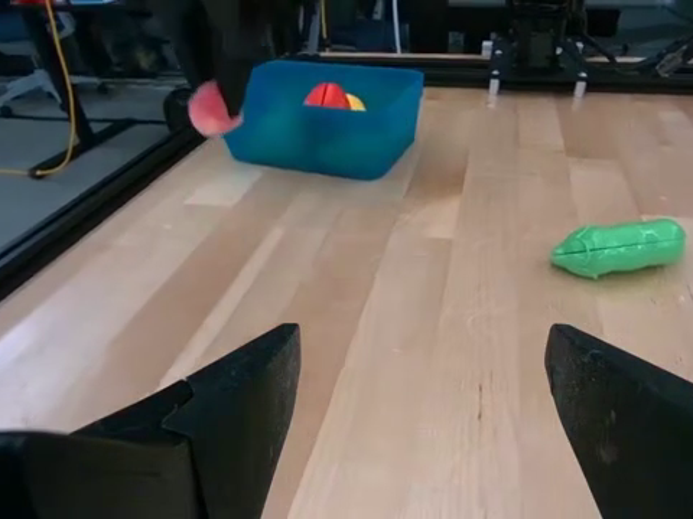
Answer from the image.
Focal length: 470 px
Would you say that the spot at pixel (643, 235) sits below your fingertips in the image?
No.
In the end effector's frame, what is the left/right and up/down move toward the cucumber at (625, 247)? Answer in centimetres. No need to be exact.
Move the gripper 14 cm right and 3 cm down.
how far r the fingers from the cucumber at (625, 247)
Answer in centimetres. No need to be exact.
23 cm away.
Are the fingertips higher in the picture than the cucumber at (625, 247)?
No.
